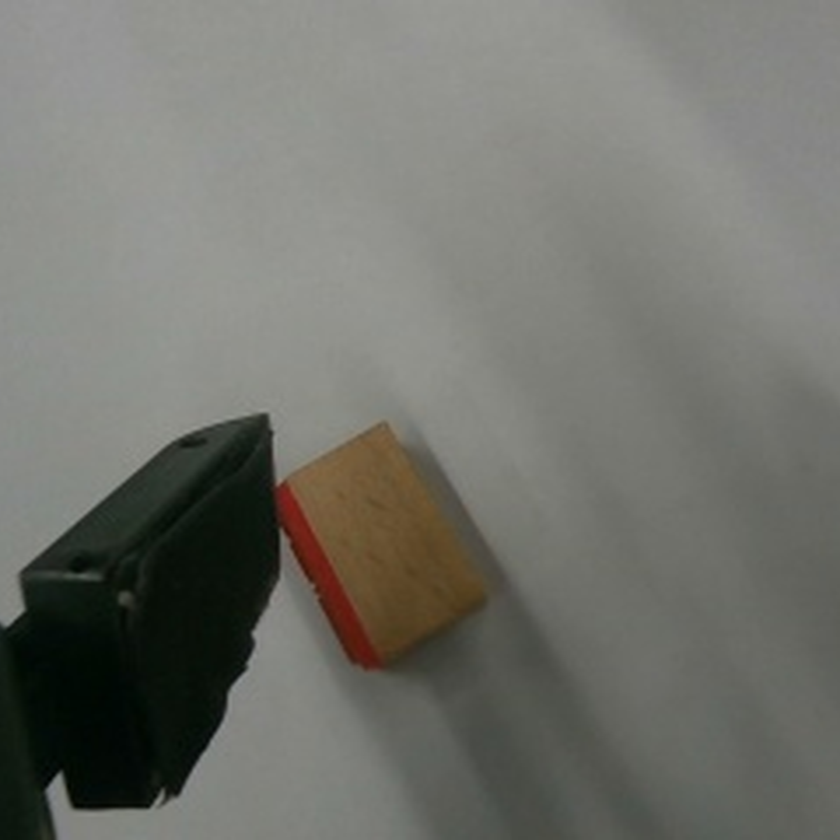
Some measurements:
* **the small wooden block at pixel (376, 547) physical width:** 2.5cm.
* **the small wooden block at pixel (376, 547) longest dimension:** 3.5cm.
